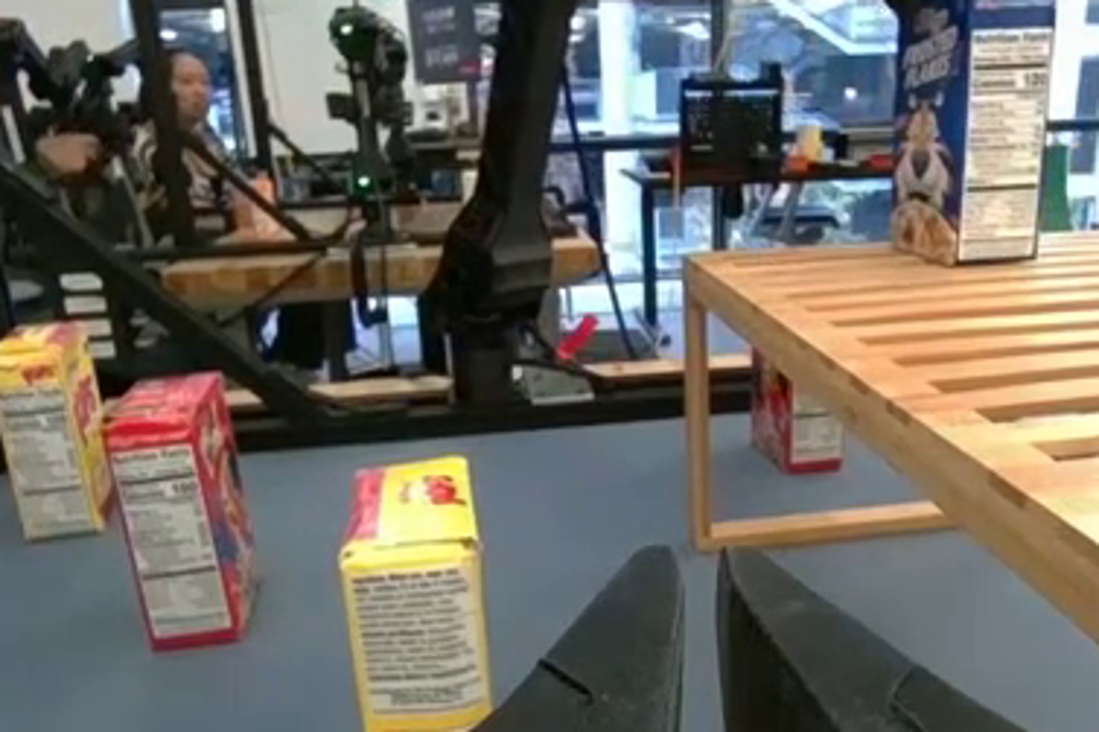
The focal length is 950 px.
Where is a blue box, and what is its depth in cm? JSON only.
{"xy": [983, 27], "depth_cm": 39.5}
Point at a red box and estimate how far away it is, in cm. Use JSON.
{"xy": [167, 424], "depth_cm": 43.4}
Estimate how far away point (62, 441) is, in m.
0.582
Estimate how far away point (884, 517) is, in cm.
57.4
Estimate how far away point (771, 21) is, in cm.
393.7
